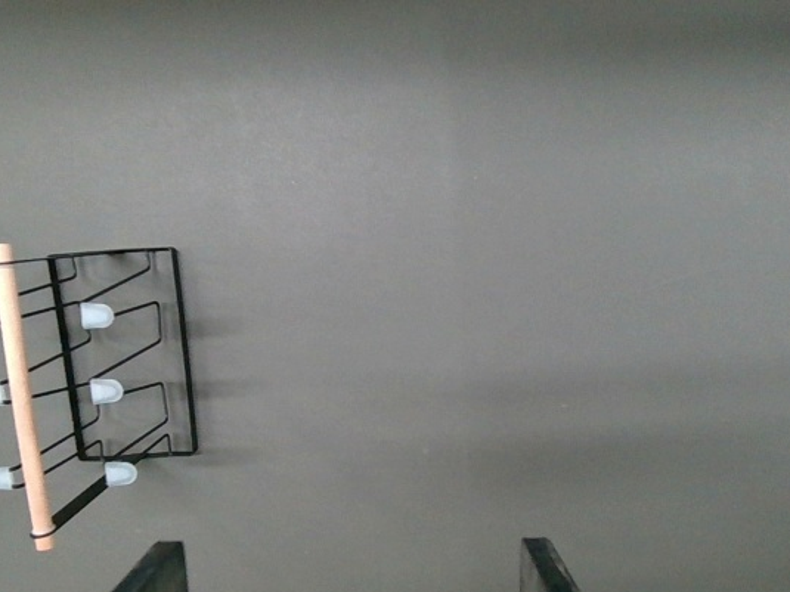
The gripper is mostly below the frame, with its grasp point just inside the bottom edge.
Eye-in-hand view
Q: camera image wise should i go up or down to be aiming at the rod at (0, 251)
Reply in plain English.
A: Nudge it up.
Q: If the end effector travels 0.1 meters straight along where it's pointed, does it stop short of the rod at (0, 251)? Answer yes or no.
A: Yes.
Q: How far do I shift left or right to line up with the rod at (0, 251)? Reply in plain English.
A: Close to 0.279 meters left.
